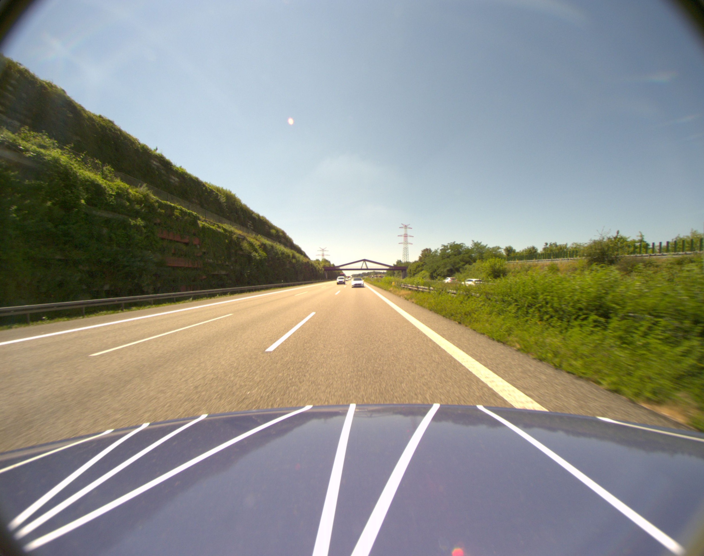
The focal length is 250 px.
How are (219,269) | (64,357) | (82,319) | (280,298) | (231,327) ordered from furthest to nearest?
(219,269), (280,298), (82,319), (231,327), (64,357)

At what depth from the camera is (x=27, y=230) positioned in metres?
12.1

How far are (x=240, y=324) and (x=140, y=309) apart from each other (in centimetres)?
1080

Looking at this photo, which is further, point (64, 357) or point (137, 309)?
point (137, 309)

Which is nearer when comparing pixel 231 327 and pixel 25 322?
pixel 231 327

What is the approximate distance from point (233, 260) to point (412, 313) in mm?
29530

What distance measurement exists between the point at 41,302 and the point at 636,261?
4661 cm

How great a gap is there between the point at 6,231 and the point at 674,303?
22369 mm

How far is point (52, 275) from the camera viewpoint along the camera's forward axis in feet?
42.8

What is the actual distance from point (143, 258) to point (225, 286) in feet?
37.2

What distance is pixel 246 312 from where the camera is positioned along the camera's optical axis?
1254cm

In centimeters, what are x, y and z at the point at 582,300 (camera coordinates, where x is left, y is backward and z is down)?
(-461, -498, 41)

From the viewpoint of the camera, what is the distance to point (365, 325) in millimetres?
8555

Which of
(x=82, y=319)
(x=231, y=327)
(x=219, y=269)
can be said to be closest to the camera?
(x=231, y=327)

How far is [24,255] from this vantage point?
12003mm

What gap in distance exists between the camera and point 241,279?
112 ft

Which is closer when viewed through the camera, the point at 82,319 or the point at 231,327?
the point at 231,327

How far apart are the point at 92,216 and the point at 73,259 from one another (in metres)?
3.26

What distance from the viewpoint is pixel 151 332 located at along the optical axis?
27.2ft

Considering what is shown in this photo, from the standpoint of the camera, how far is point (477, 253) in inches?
2791

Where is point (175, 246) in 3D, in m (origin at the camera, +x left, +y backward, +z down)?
(16.42, -22.84, -3.11)

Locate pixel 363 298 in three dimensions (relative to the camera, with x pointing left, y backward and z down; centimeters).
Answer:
(-73, -1892, 133)

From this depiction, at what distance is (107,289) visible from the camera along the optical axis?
16.0 m
